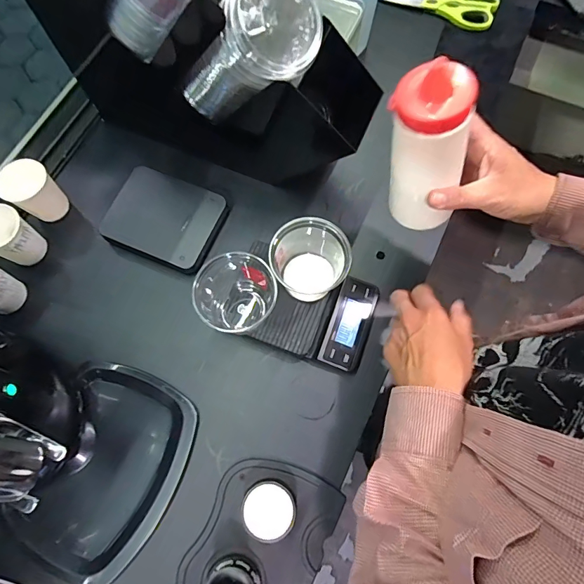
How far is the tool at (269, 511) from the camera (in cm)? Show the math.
Opposite edges: (269, 480), (269, 543)
Actual span parallel to the image plane ≈ 7.3 cm
Span in pixels = 543 - 480 = 63 px
Focal length ≈ 400 px
Depth = focal length * actual span / span in pixels = 400 * 7.3 / 63 = 46.3 cm
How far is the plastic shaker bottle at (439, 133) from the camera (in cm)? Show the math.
Opposite edges: (442, 56), (407, 228)
Actual span parallel to the image plane ≈ 16.7 cm
Span in pixels = sqrt((442 - 407)^2 + (228 - 56)^2) = 176 px
Depth = focal length * actual span / span in pixels = 400 * 16.7 / 176 = 38.0 cm
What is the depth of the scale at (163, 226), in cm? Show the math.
Opposite edges: (115, 197), (214, 238)
Actual span parallel to the image plane ≈ 16.2 cm
Span in pixels = sqrt((214 - 115)^2 + (238 - 197)^2) = 107 px
Depth = focal length * actual span / span in pixels = 400 * 16.2 / 107 = 60.6 cm
